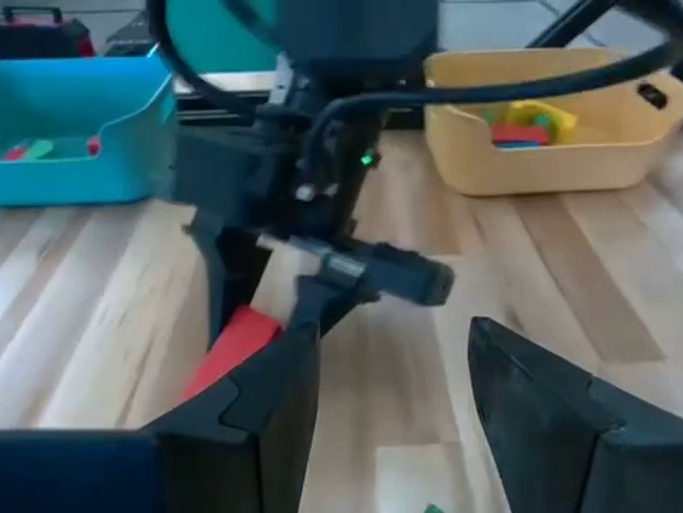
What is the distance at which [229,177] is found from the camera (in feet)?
0.637

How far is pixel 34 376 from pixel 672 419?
31.4cm

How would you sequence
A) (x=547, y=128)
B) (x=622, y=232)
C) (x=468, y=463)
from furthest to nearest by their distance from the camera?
(x=547, y=128) > (x=622, y=232) > (x=468, y=463)

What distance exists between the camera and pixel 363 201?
1.301ft

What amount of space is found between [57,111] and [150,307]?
0.295 meters

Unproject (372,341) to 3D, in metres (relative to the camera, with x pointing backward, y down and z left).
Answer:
(-0.283, 0.052, -0.019)

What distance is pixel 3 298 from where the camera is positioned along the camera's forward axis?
32.4 cm

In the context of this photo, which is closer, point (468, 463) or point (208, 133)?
point (208, 133)

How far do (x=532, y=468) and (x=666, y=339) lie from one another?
0.260 metres

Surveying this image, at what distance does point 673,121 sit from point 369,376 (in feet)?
0.996

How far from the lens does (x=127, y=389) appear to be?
0.867 feet

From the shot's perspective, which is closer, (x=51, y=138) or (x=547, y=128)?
(x=547, y=128)

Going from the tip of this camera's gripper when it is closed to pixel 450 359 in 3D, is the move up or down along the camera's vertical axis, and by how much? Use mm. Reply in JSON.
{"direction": "down", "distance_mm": 41}

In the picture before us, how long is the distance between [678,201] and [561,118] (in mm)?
124

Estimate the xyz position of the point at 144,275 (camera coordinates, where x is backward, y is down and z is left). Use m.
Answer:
(-0.336, 0.014, 0.142)

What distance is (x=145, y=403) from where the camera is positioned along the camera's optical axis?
0.844 feet

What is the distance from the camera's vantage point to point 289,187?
0.205 meters

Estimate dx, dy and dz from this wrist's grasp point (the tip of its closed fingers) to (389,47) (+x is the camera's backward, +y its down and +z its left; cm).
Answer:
(-5.7, -9.5, -0.3)

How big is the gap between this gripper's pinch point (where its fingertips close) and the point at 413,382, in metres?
0.161

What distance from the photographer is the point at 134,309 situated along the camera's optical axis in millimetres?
312

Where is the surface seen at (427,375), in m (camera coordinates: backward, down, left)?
(-0.262, 0.068, -0.050)

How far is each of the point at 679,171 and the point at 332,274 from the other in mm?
383

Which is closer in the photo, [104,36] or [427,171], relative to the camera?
[427,171]

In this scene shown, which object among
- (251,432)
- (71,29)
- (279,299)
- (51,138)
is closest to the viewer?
(251,432)

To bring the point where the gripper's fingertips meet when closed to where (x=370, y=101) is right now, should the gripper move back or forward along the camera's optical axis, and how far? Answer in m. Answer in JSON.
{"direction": "forward", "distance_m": 0.081}

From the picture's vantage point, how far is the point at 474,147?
0.355m

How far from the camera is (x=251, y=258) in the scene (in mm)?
282
